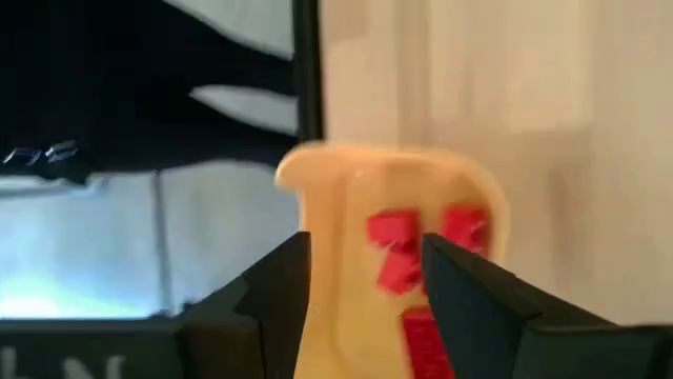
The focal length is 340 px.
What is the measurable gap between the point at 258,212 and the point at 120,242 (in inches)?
42.59

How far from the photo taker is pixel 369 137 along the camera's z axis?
28.4 centimetres

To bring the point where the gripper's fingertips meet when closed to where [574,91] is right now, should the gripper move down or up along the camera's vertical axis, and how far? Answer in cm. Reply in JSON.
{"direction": "up", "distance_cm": 7.6}

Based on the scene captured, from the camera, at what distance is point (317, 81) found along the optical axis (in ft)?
1.001

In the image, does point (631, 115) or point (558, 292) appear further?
point (558, 292)

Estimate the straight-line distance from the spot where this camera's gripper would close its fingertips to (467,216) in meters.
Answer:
0.109

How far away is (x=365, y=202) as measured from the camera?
284 millimetres

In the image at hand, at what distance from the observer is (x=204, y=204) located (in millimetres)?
1637

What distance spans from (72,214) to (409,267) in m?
2.525

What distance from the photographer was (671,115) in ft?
0.596

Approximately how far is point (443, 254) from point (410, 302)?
0.652ft

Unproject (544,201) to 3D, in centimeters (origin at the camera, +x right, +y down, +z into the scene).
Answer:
(13.4, 0.9, 21.8)

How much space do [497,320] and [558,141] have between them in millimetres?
187

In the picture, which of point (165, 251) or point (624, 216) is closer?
point (624, 216)

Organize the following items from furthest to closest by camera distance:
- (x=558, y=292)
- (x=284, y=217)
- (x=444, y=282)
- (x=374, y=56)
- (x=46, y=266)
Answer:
(x=46, y=266) → (x=284, y=217) → (x=374, y=56) → (x=558, y=292) → (x=444, y=282)

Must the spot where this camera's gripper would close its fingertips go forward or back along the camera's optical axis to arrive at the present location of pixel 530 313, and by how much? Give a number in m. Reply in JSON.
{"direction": "back", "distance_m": 0.050}

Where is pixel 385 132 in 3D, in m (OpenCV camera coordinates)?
(0.040, -0.044, 0.275)

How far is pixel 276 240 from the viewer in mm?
1407

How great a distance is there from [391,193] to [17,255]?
3.116 m

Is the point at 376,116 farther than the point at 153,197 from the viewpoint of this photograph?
No

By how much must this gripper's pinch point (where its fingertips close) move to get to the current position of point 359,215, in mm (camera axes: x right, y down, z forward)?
(9, 5, 178)

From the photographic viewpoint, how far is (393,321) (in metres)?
0.282

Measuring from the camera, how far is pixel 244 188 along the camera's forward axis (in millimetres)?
1479

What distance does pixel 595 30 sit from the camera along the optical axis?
0.195 m

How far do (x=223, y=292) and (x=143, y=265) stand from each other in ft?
7.121

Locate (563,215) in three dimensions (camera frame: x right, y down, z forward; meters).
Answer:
(0.143, 0.018, 0.213)

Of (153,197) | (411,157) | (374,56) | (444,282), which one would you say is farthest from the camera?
(153,197)
